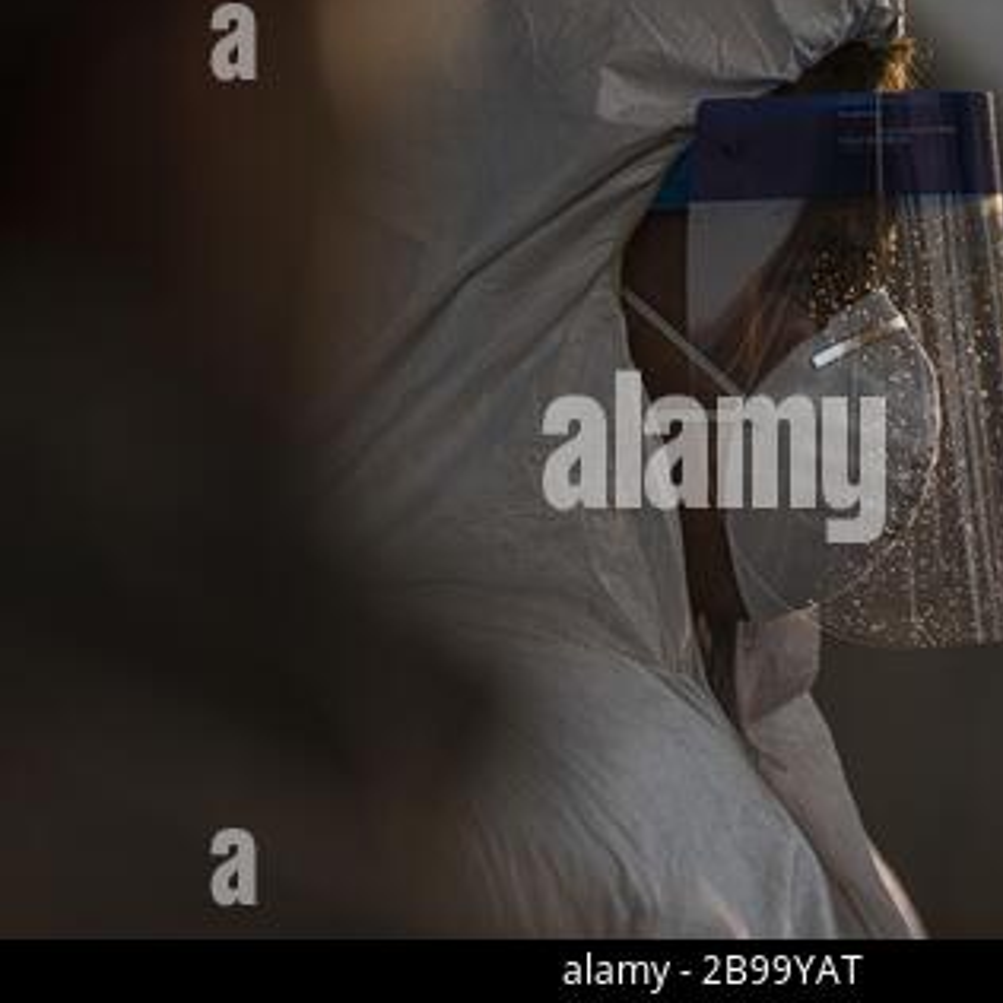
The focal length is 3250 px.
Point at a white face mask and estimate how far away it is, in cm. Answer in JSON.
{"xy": [849, 436], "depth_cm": 131.5}
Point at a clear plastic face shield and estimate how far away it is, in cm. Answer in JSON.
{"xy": [864, 366], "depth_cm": 130.8}
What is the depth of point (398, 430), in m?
1.27
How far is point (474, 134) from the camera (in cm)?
126.6
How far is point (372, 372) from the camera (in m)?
1.28
